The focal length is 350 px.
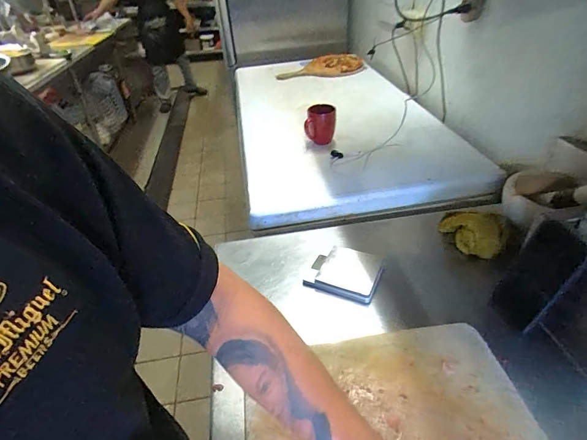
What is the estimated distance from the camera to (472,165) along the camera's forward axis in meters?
0.896

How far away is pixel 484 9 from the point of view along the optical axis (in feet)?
2.855

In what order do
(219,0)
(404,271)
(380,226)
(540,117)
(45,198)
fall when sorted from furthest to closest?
(219,0)
(540,117)
(380,226)
(404,271)
(45,198)

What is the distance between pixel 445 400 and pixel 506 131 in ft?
3.638

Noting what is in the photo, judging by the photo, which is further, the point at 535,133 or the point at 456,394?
the point at 535,133

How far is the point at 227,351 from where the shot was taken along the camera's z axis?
1.125 ft

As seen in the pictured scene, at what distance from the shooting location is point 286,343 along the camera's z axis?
350 millimetres

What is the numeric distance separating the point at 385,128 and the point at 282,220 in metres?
0.720

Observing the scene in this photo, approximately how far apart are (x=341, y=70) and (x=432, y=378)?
1.472m

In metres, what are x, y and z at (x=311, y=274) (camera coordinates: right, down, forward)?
(0.033, 0.101, 0.644)

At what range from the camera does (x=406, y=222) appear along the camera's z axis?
751 mm

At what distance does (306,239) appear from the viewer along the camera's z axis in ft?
2.396

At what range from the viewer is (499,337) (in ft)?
1.727

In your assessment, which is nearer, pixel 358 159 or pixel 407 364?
pixel 407 364

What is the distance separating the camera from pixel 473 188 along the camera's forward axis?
0.853 m

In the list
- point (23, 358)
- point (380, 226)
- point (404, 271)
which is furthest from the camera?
point (380, 226)

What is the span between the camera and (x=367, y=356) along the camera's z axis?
49.5 cm

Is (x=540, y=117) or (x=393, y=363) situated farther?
(x=540, y=117)

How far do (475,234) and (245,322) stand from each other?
48.0cm

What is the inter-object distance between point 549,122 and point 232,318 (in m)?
1.248

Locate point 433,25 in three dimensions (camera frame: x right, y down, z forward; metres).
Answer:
(0.378, -0.525, 0.944)

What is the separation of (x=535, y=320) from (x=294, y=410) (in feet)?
1.302

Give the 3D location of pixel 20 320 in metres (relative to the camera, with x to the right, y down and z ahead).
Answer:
(-0.128, 0.047, 0.163)
